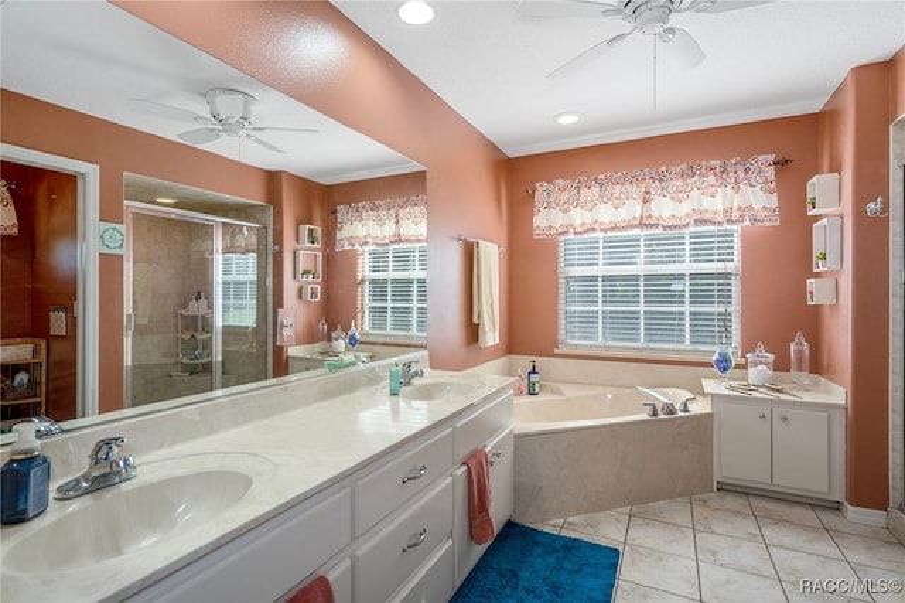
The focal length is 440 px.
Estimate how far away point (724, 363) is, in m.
3.090
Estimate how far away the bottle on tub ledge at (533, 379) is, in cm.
358.4
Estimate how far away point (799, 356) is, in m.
2.984
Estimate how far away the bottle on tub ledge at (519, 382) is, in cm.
364.5
